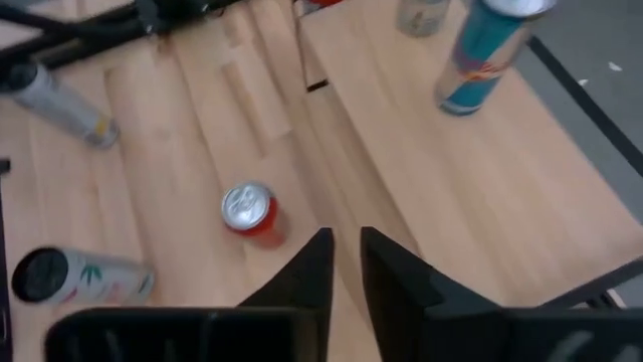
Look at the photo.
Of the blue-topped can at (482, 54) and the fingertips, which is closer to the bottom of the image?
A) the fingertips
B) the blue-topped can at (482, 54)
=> A
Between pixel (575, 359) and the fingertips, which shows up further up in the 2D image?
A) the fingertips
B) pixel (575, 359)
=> A
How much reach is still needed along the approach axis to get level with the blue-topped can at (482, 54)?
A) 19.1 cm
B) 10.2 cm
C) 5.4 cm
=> A
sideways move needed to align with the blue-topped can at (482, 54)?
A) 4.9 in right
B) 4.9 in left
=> A
